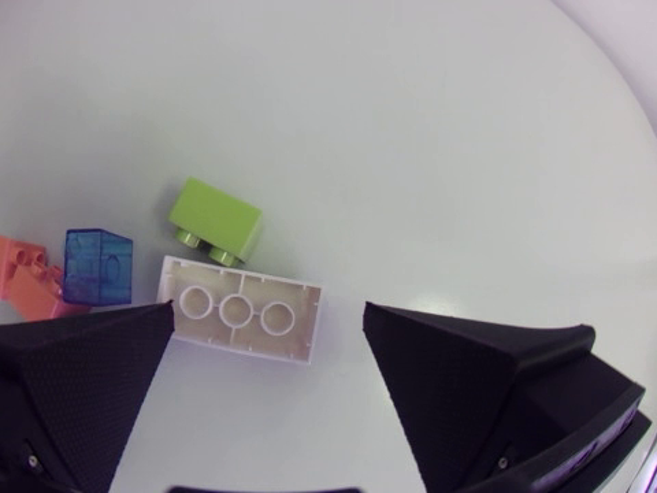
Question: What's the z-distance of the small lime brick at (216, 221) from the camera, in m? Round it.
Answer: 0.10 m

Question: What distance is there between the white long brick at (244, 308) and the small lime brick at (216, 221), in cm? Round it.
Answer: 4 cm

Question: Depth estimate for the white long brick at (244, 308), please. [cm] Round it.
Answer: 11 cm

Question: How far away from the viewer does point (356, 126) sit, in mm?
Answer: 153 mm

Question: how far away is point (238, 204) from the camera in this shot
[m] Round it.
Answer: 0.11 m

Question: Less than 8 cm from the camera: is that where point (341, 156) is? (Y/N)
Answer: N

